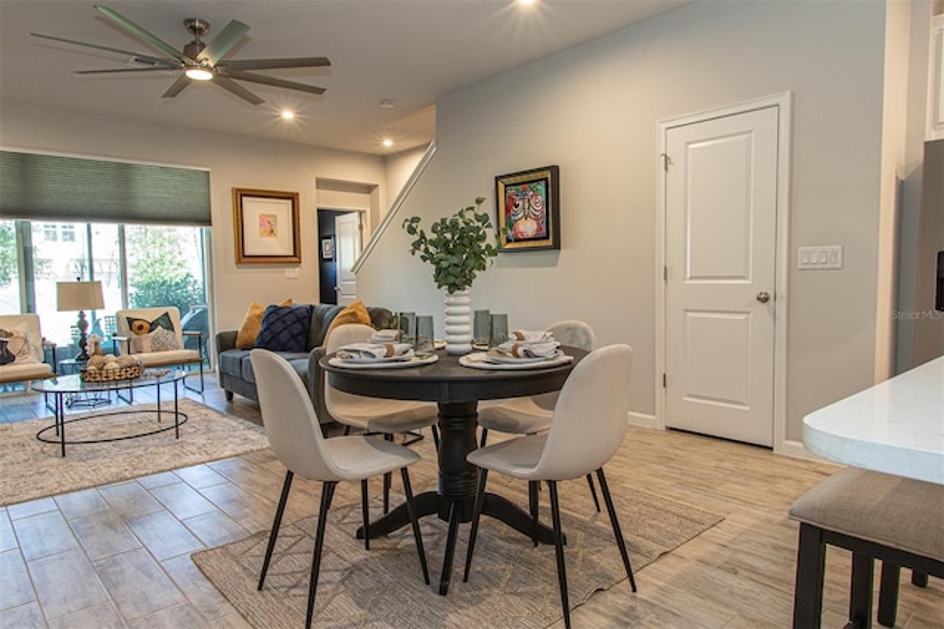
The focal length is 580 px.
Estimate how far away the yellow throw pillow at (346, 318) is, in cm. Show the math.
Edges: (326, 332), (370, 320)
Actual size ≈ 34.0 cm
Size in the image = √((370 − 326)² + (332 − 320)²) = 46 px
Depth = focal length × actual size / size in the image = 580 × 34.0 / 46 = 428.7 cm
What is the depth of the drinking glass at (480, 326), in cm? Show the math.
Edges: (482, 309), (481, 348)
Actual size ≈ 16.2 cm
Size in the image = √((482 − 481)² + (348 − 309)²) = 39 px
Depth = focal length × actual size / size in the image = 580 × 16.2 / 39 = 240.9 cm
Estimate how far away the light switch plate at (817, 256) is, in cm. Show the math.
Edges: (796, 258), (842, 257)
Actual size ≈ 24.7 cm
Size in the image = √((842 − 796)² + (258 − 257)²) = 46 px
Depth = focal length × actual size / size in the image = 580 × 24.7 / 46 = 311.4 cm
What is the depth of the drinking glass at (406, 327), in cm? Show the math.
Edges: (407, 311), (407, 343)
Actual size ≈ 13.0 cm
Size in the image = 343 − 311 = 32 px
Depth = focal length × actual size / size in the image = 580 × 13.0 / 32 = 235.6 cm
